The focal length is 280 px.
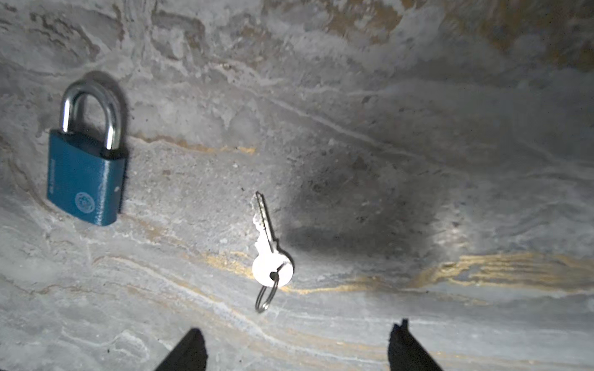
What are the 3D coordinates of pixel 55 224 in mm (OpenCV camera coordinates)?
(-142, 21, 166)

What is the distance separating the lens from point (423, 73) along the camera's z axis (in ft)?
0.324

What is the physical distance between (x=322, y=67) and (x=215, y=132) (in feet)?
0.175

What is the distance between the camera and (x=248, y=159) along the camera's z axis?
124mm

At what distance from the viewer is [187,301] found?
0.154 metres

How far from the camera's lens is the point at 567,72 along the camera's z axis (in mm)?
88

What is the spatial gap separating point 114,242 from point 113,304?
0.132ft

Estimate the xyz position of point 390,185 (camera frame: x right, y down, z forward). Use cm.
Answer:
(3.7, 0.0, 11.1)

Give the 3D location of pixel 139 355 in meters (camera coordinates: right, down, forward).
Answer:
(-0.097, 0.098, 0.175)

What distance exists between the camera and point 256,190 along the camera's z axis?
0.416 ft

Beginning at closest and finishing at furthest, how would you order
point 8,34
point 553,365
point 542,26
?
point 542,26, point 553,365, point 8,34

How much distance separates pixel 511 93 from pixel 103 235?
7.85 inches

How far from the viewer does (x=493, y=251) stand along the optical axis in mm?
107

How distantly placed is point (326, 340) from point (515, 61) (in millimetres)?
131

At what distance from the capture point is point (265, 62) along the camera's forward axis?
0.367 ft

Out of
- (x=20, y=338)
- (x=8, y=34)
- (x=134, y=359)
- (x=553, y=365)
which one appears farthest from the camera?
(x=20, y=338)

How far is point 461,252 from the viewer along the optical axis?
110mm

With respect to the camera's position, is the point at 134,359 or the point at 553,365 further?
the point at 134,359

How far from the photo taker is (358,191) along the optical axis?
4.53 inches

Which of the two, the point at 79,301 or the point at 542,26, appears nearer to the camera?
the point at 542,26

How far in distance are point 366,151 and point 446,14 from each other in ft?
0.164

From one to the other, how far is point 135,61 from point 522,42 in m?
0.150

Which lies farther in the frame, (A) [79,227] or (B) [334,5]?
(A) [79,227]
